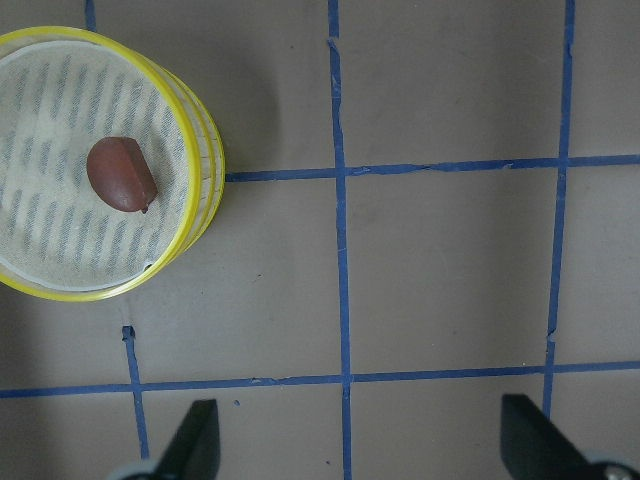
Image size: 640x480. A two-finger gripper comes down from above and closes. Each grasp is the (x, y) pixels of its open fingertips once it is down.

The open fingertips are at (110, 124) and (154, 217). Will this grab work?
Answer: Yes

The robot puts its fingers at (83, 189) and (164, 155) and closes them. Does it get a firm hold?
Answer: Yes

